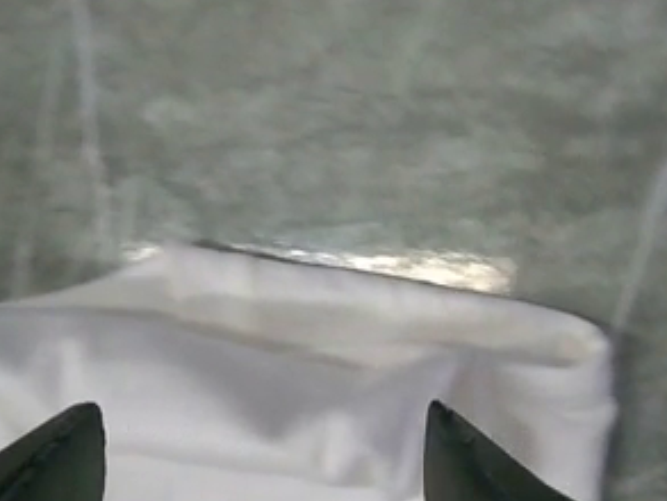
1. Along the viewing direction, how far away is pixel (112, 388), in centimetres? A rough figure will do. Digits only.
24
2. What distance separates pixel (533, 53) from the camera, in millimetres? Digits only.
248
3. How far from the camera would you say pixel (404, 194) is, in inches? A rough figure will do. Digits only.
10
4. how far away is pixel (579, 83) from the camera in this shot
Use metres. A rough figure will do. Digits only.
0.24
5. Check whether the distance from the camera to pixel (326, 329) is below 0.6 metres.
yes
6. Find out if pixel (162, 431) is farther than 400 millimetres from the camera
no
